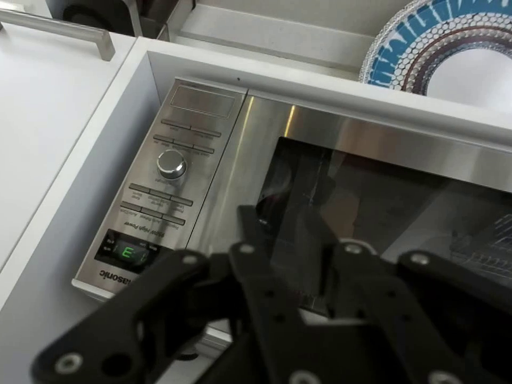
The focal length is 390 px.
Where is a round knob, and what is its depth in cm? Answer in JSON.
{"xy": [170, 164], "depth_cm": 38.9}
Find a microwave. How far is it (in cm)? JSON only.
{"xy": [312, 168], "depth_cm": 43.6}
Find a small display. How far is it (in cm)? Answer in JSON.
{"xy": [130, 252], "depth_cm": 36.6}
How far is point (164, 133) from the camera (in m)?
0.421
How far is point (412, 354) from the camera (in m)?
0.076
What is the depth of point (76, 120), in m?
0.432
